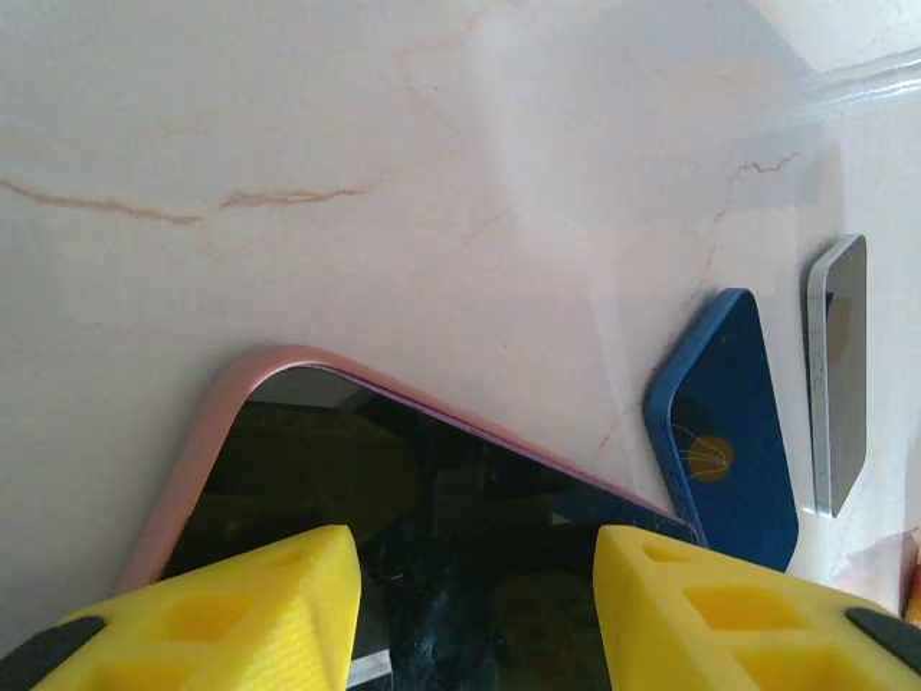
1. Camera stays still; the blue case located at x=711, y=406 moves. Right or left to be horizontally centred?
Left
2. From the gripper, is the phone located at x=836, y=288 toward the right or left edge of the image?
Right
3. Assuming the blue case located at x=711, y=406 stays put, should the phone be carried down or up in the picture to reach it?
Down
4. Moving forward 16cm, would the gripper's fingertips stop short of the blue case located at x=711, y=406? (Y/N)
N
